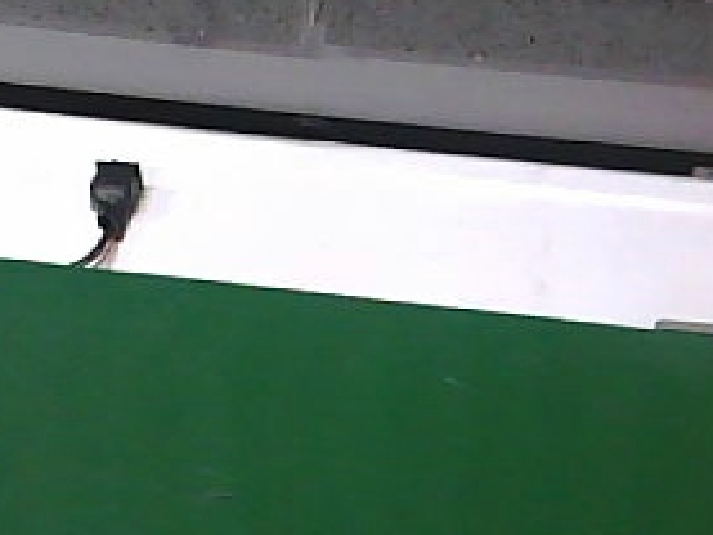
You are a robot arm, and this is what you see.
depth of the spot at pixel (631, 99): 572 millimeters
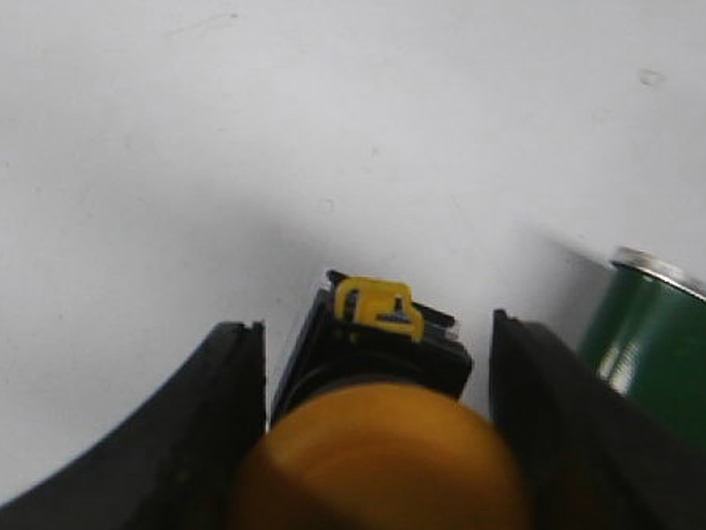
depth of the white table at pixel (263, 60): 263 millimeters
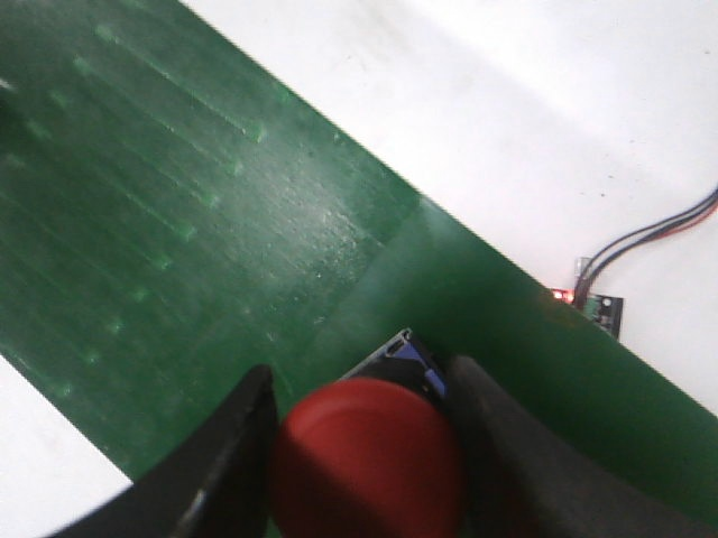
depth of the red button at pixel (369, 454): 93 millimeters
